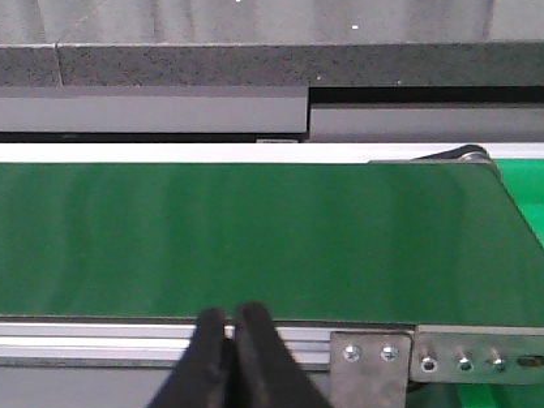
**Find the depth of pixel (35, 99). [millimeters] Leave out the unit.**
578

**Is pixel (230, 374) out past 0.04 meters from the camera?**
Yep

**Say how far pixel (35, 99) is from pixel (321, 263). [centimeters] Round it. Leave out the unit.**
38

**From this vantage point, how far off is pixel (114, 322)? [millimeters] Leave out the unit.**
281

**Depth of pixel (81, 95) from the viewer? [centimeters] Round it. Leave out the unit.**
58

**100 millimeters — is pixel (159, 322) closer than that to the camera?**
Nope

